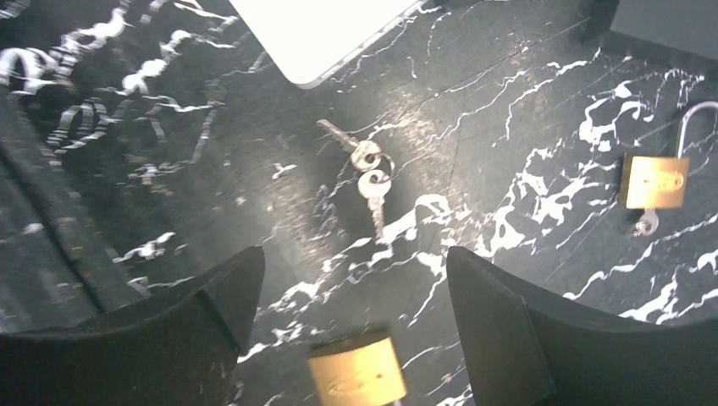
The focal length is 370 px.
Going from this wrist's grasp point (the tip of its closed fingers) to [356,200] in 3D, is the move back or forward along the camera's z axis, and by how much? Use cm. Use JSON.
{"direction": "forward", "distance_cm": 8.8}

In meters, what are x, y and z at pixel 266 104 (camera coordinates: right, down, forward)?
(-0.058, -0.064, 0.228)

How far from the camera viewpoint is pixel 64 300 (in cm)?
25.6

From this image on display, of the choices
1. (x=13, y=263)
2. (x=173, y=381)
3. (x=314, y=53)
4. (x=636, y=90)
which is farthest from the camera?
(x=13, y=263)

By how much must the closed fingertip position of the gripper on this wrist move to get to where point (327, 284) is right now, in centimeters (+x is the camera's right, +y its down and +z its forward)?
(-1.4, 3.5, 9.8)

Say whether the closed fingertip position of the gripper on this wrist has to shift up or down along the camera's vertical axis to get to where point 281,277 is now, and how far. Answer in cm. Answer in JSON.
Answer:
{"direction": "down", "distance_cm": 3.0}

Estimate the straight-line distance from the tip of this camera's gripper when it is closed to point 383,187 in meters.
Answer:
0.09

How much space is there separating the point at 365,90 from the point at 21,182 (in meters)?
0.24

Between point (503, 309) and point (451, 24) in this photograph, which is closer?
point (503, 309)

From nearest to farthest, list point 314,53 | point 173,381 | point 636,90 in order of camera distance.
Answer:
point 173,381 < point 314,53 < point 636,90

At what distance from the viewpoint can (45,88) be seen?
0.23 m

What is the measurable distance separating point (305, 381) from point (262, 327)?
0.166ft

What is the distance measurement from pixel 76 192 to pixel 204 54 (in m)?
0.13

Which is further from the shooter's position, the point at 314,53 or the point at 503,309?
the point at 314,53

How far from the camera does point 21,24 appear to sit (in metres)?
0.22

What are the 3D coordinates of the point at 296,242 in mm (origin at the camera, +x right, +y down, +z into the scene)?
(-42, 24, 243)

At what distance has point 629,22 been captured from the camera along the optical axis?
19.3cm

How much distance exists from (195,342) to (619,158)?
0.26 m

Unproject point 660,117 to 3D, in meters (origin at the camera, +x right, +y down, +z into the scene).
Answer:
(0.187, -0.056, 0.226)

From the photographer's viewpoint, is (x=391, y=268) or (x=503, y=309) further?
(x=391, y=268)

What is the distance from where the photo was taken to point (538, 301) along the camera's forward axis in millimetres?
87

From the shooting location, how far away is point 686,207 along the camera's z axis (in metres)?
0.23

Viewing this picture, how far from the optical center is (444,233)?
0.788ft

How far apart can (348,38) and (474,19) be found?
0.08 m

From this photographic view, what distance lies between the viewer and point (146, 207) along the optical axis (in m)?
0.24

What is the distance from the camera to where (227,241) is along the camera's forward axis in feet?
0.80
